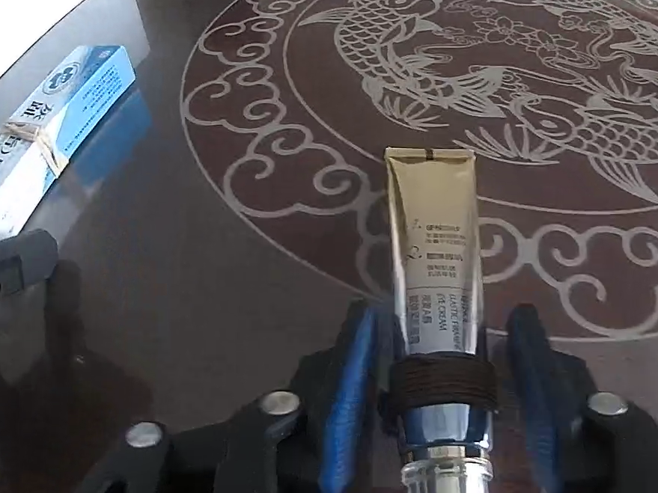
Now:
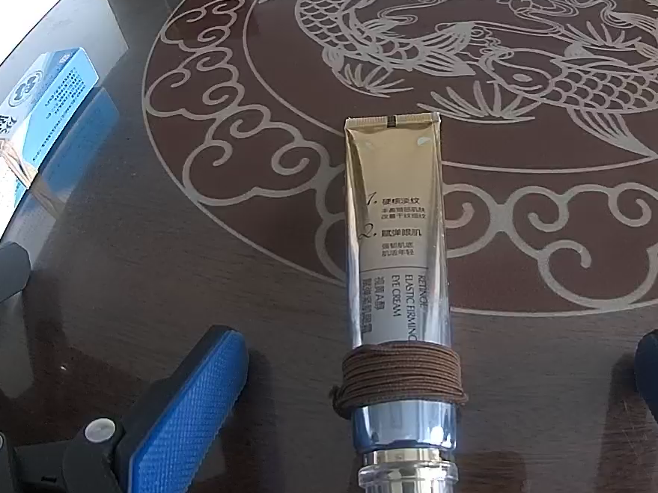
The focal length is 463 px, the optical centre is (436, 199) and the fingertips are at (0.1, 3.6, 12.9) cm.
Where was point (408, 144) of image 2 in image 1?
[445, 176]
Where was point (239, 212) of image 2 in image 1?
[281, 226]
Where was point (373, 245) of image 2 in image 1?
[419, 265]
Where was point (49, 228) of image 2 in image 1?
[73, 220]
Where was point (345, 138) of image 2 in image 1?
[386, 165]
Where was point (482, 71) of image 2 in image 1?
[512, 115]
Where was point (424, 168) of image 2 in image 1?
[461, 200]
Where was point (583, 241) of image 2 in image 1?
[599, 276]
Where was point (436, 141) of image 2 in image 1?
[471, 176]
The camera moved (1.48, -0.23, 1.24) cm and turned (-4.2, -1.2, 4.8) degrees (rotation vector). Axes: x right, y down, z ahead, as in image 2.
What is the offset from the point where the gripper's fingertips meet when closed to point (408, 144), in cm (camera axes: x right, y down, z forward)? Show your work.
Match in image 1: (445, 176)
Lens distortion: small
With the camera's turn undone = (445, 176) rotated by (4.2, 1.2, -4.8) degrees = (451, 141)
Disparity in x = 451 - 408 = 43 px
Pixels from centre = 451 - 436 = 15 px
Depth = (focal length * move right - pixels from centre * move ahead) / disparity = (463 * 1.48 - 15 * 1.24) / 43 = (685.24 - 18.6) / 43 = 666.64 / 43 = 15.5 cm
Right of the camera = (x - centre x) * depth / focal length = (408 - 436) * 15.5 / 463 = -0.9 cm
Down from the camera = (y - centre y) * depth / focal length = (144 - 199) * 15.5 / 463 = -1.8 cm
Offset = (right, down, depth) - fingertips = (-0.9, -1.8, 15.5) - (0.1, 3.6, 12.9) = (-1.0, -5.4, 2.6) cm
Between the fingers? no
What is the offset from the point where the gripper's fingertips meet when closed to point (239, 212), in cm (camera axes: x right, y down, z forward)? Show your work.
Match in image 1: (281, 226)
Lens distortion: too large to triangulate
Estimated depth: about 14.1 cm
Right of the camera: about -6.4 cm
Down from the camera: about 0.4 cm
Offset = (right, down, depth) - fingertips = (-6.4, 0.4, 14.1) - (0.1, 3.6, 12.9) = (-6.5, -3.2, 1.2) cm
Between the fingers? no
